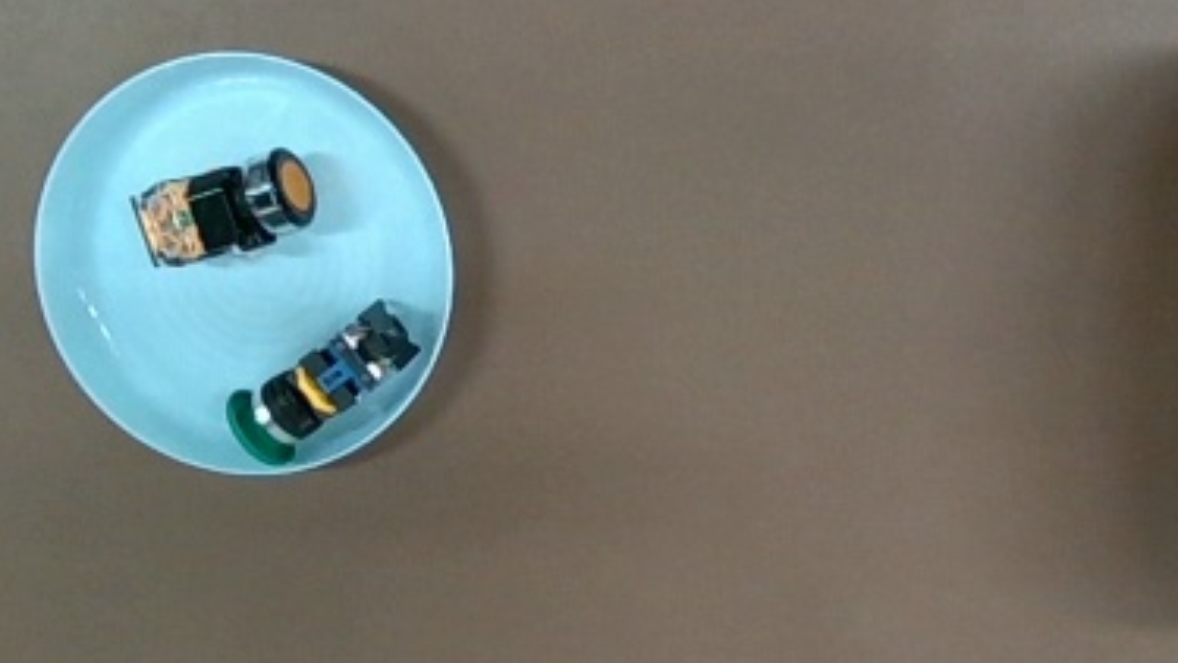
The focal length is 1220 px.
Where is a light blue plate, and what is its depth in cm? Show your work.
Pixel: (155, 344)
Opposite edges: (243, 54), (243, 472)
Size in pixels = 472 - 54 = 418 px
Actual size ~ 18.1 cm
Depth = focal length * actual size / size in pixels = 1220 * 18.1 / 418 = 52.8 cm
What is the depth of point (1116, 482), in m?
0.529
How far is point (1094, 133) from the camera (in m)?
0.509
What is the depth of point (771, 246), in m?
0.523
